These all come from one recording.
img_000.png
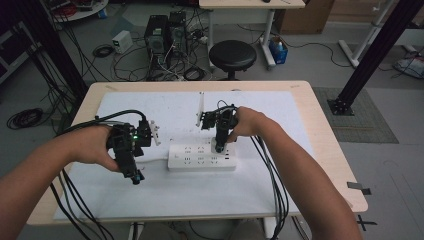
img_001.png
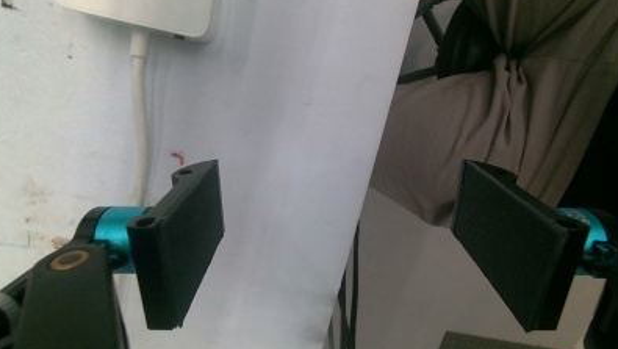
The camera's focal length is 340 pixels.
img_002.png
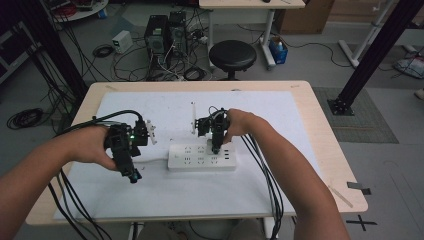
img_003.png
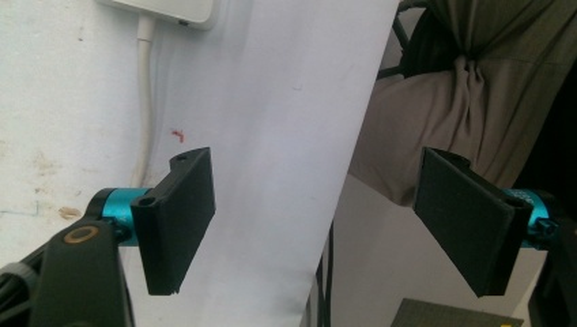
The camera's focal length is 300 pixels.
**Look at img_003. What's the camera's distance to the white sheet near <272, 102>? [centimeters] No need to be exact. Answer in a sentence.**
The z-distance from the camera to the white sheet near <272, 102> is 24cm.

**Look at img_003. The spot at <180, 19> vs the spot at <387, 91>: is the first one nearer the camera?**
Yes

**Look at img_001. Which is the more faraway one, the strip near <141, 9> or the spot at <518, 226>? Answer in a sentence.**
Of the strip near <141, 9> and the spot at <518, 226>, the more distant from the viewpoint is the strip near <141, 9>.

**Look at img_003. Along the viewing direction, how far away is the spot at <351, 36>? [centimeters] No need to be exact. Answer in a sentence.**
The spot at <351, 36> sits 23cm from the camera.

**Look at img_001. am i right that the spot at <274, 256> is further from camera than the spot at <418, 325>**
No

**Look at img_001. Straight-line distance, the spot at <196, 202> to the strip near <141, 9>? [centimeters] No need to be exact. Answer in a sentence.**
The distance separating the spot at <196, 202> and the strip near <141, 9> is roughly 16cm.

